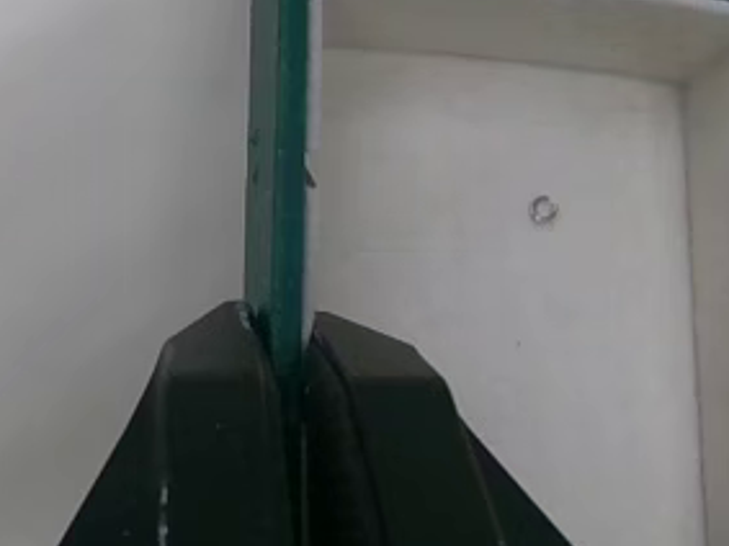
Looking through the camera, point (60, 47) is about 0.120 m away.
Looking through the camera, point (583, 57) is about 0.121 m away.
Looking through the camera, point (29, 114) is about 0.118 m away.
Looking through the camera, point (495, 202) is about 0.118 m away.
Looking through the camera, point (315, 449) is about 0.081 m away.
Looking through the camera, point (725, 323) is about 0.116 m away.
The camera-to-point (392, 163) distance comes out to 0.117 m.
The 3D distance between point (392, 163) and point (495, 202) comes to 0.012 m.
